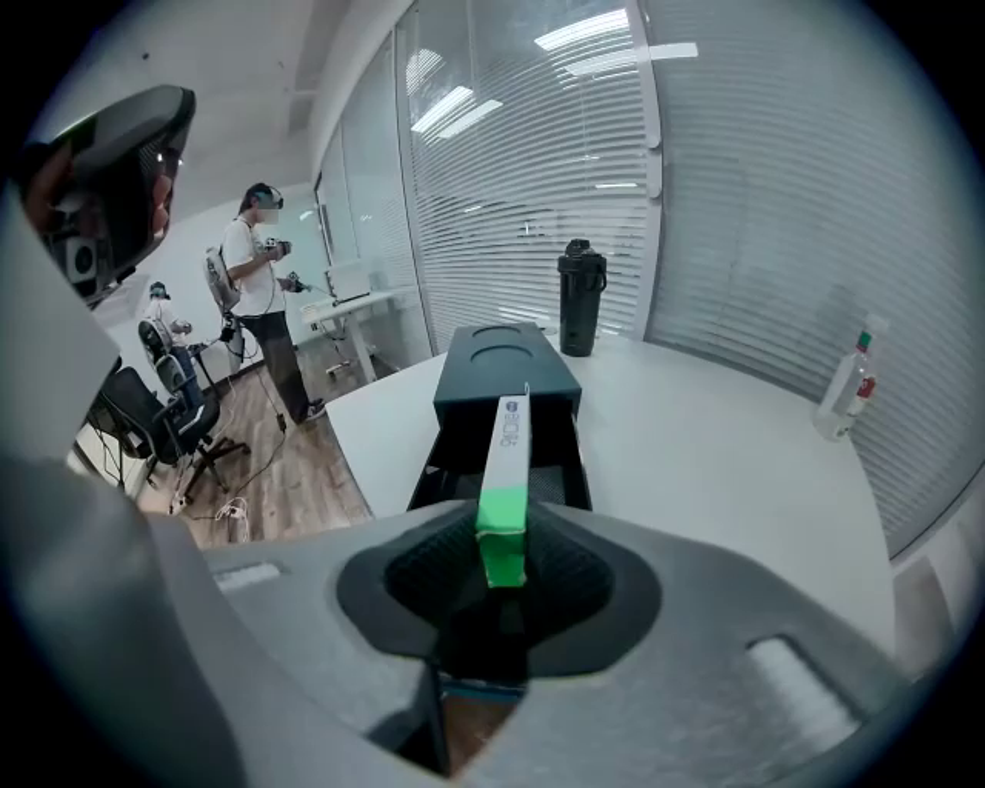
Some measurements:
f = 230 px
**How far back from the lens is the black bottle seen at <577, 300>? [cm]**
roughly 38.4 cm

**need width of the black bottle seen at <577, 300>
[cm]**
roughly 6.9 cm

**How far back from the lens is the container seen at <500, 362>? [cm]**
roughly 28.8 cm

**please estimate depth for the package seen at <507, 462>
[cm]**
roughly 10.7 cm

